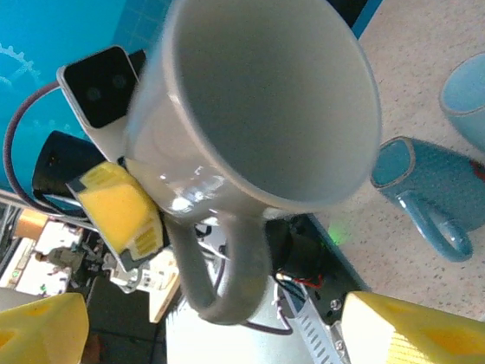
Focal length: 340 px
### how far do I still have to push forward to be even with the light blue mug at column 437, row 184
Roughly 20.6 cm.

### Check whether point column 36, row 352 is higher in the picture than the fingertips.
No.

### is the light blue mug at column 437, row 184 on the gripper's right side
Yes.

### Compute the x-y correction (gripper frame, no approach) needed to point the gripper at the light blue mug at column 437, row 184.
Right 20.5 cm and down 6.4 cm.

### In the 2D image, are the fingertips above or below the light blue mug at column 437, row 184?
Below.

